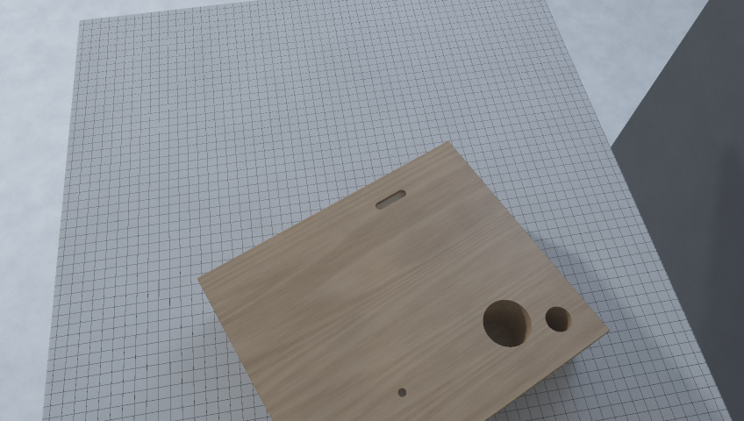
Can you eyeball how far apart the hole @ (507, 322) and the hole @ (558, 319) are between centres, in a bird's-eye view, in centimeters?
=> 3
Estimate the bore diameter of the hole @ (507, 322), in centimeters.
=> 3
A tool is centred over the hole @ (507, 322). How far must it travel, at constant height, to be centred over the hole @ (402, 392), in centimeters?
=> 8
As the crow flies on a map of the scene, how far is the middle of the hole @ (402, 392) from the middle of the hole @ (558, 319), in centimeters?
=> 12
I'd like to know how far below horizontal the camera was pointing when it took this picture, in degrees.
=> 62
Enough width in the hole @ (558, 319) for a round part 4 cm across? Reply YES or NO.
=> NO
